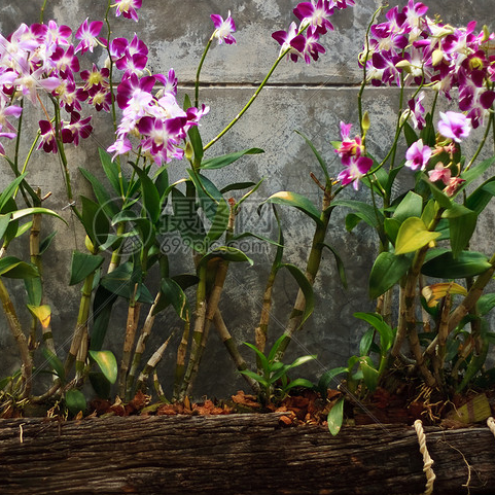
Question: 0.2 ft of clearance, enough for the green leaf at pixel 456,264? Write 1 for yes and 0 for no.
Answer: 1

